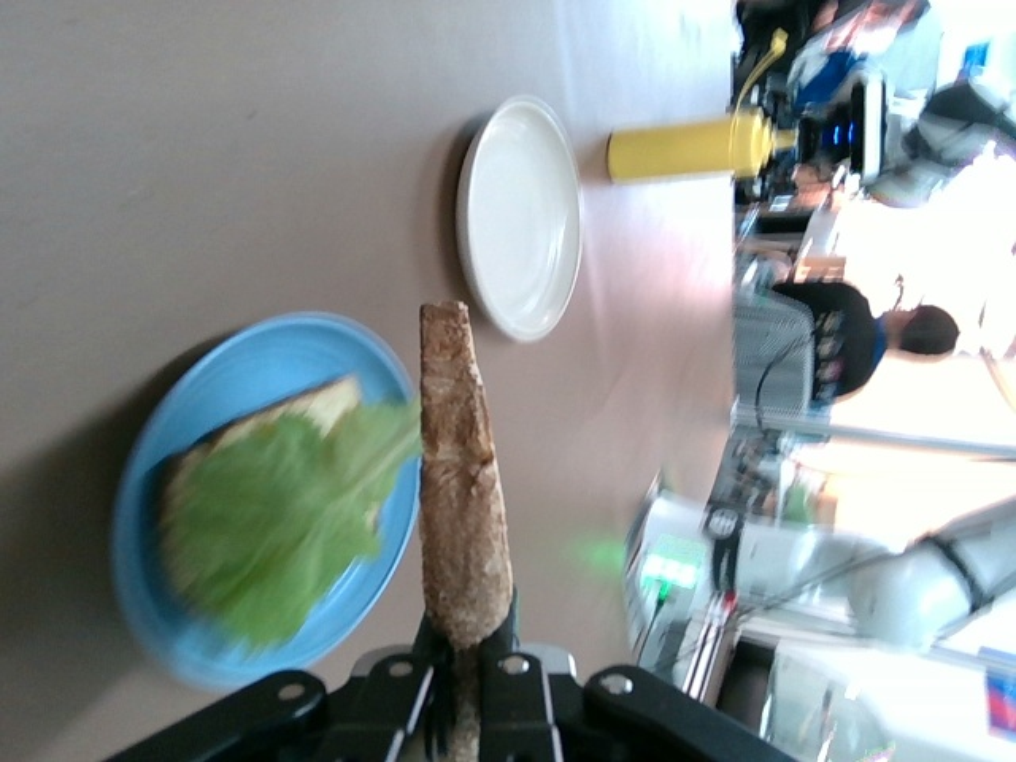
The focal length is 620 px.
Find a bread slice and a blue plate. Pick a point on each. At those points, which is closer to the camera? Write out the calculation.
Bread slice: pixel (464, 532), depth ≈ 13.4 cm
Blue plate: pixel (283, 356), depth ≈ 34.5 cm
Compare the depths: 13.4 < 34.5
Closer: bread slice
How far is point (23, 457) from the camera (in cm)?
24.7
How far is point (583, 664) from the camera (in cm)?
81.8
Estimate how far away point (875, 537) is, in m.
0.84
